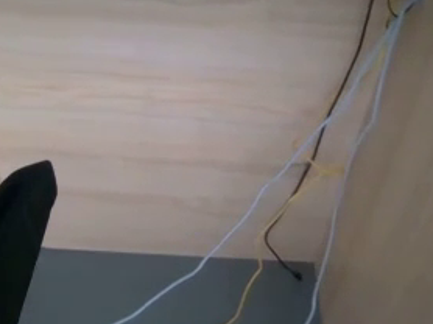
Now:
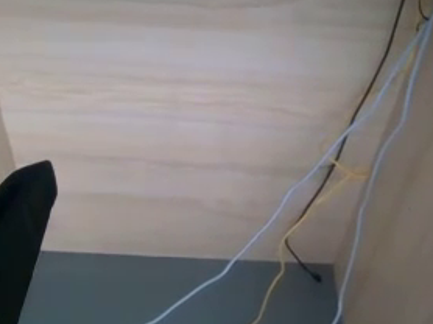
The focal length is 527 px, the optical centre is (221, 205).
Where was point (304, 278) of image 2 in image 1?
[284, 276]
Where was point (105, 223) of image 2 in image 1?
[84, 219]
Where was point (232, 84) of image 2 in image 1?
[206, 81]
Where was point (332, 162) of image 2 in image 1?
[307, 160]
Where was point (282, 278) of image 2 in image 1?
[260, 275]
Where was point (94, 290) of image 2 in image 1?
[73, 286]
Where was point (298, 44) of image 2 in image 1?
[270, 41]
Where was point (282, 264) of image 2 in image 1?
[260, 261]
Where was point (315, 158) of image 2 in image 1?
[288, 155]
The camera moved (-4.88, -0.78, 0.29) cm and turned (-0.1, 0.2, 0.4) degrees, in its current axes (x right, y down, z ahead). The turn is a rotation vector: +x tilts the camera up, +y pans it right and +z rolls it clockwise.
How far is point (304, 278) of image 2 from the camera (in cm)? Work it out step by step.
Same point in image 1: (284, 276)
Lens distortion: small
Without the rotation = (284, 276) rotated by (0.1, -0.2, -0.4) degrees = (283, 275)
Disparity in x = 283 - 304 = -21 px
Pixels from centre = 283 - 221 = 62 px
Depth = (focal length * move right - pixels from centre * move ahead) / disparity = (527 * (-4.88) - 62 * 0.29) / (-21) = (-2571.76 - 17.98) / (-21) = -2589.74 / (-21) = 123.3 cm
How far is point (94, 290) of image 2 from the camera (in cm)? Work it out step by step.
Same point in image 1: (73, 286)
Lens distortion: small
Without the rotation = (73, 286) rotated by (0.1, -0.2, -0.4) degrees = (72, 286)
Disparity in x = 72 - 94 = -22 px
Pixels from centre = 72 - 221 = -149 px
Depth = (focal length * move right - pixels from centre * move ahead) / disparity = (527 * (-4.88) - (-149) * 0.29) / (-22) = (-2571.76 - (-43.21)) / (-22) = -2528.55 / (-22) = 114.9 cm
